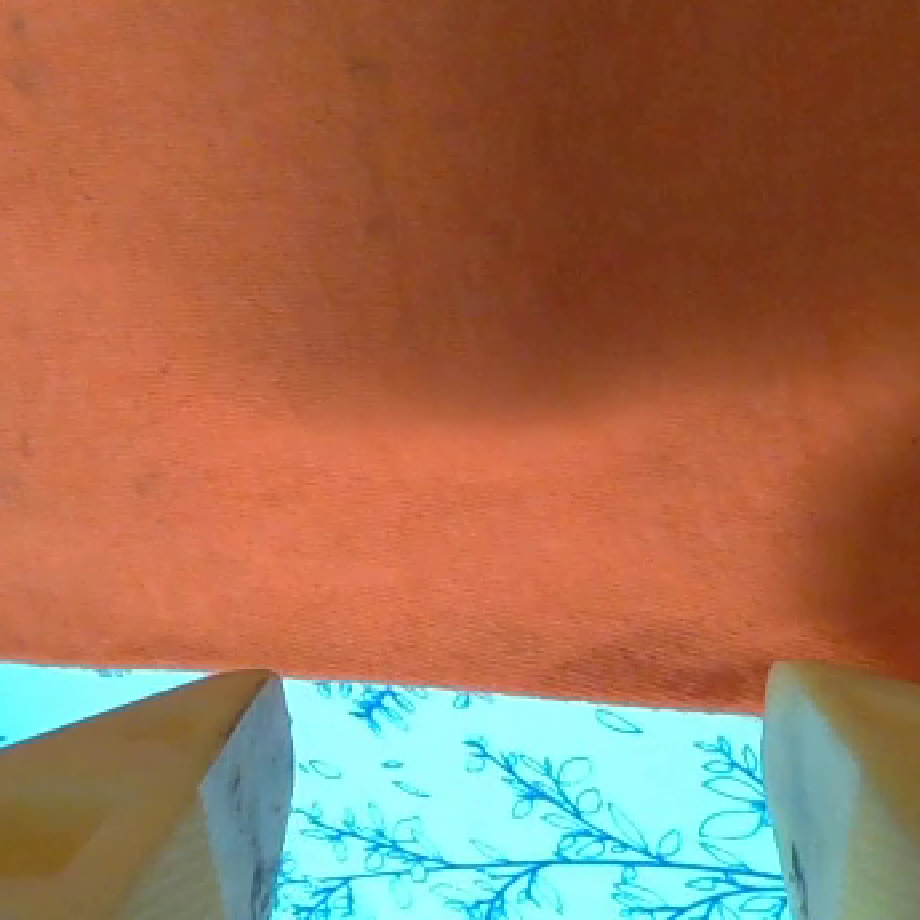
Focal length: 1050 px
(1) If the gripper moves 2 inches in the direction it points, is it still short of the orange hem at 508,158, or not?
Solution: no
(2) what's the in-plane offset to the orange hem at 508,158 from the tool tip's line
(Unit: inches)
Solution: left by 0.1 / up by 1.7
